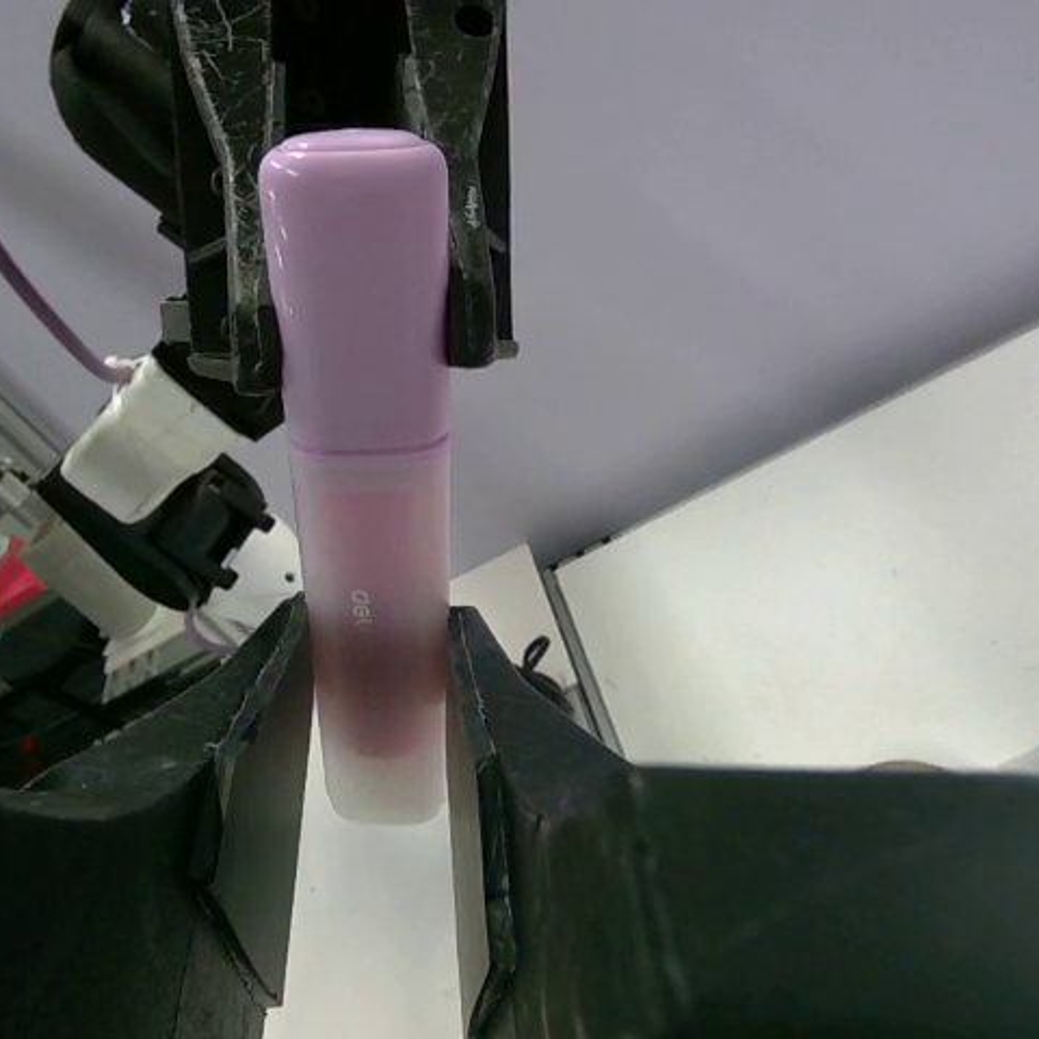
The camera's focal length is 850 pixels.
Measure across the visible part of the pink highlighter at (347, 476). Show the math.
True span: about 2.4 cm
Edges: (294, 477), (447, 475)
Apparent span = sqrt((447 - 294)^2 + (477 - 475)^2) = 153 px
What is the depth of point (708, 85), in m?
0.64
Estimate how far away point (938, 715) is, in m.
0.56
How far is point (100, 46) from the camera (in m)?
0.25
